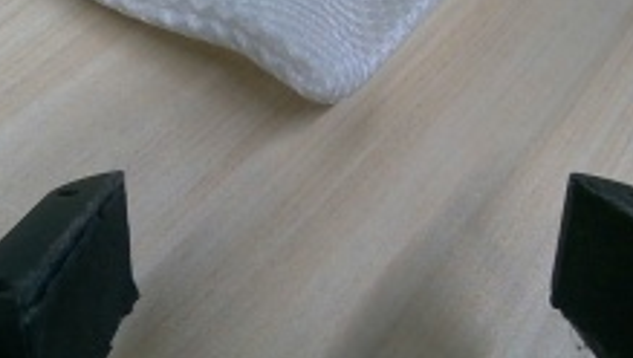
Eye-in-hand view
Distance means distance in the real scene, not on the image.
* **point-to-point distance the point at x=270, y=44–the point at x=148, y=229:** 4.4 centimetres
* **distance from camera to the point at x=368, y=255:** 12.4 centimetres
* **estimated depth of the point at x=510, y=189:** 13.5 centimetres
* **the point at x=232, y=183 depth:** 12.5 centimetres
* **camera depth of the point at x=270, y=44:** 12.5 centimetres
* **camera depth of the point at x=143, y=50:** 13.5 centimetres
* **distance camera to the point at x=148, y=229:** 11.9 centimetres
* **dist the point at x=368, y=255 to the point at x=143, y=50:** 6.5 centimetres
